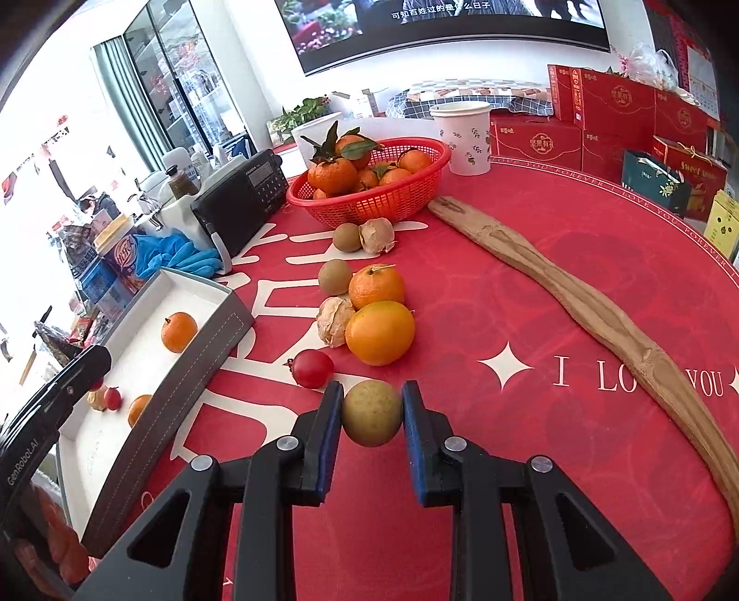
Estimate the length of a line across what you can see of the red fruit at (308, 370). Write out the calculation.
Actual size: about 2.4 cm
Endpoints: (294, 380), (329, 357)
Size in the image = sqrt((329 - 294)^2 + (380 - 357)^2) = 42 px
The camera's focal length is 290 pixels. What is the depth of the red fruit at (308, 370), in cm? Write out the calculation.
Depth = focal length * actual size / size in the image = 290 * 2.4 / 42 = 16.6 cm
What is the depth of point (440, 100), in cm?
105.6
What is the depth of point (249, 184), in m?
0.32
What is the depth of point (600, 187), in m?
0.22
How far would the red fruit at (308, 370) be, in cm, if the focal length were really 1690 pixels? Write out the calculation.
Depth = focal length * actual size / size in the image = 1690 * 2.4 / 42 = 96.6 cm
